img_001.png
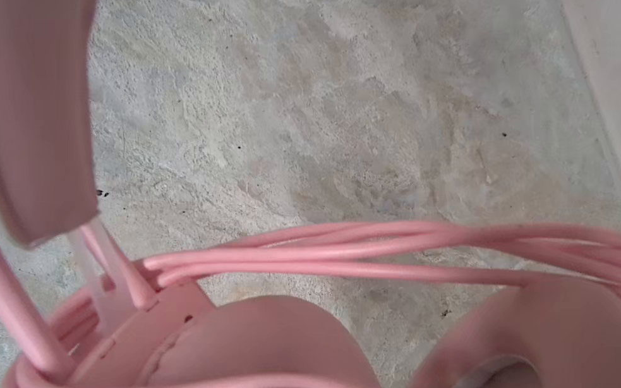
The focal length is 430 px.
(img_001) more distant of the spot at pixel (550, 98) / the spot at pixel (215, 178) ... the spot at pixel (550, 98)
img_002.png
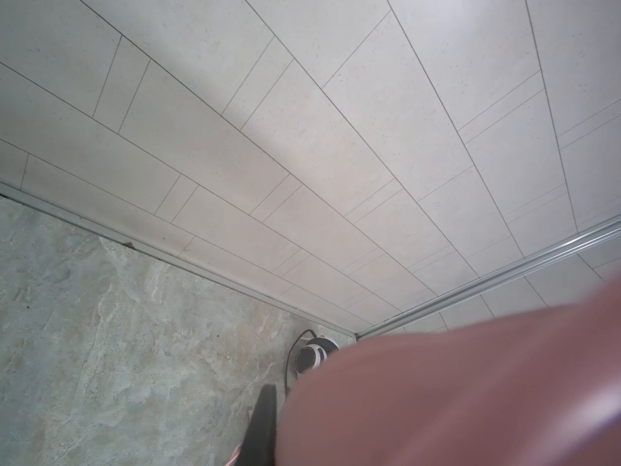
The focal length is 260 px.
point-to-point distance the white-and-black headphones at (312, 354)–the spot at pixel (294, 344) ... 88 mm
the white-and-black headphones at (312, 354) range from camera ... 660 mm
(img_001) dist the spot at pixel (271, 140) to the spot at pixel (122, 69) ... 106 mm
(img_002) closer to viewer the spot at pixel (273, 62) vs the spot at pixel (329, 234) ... the spot at pixel (273, 62)
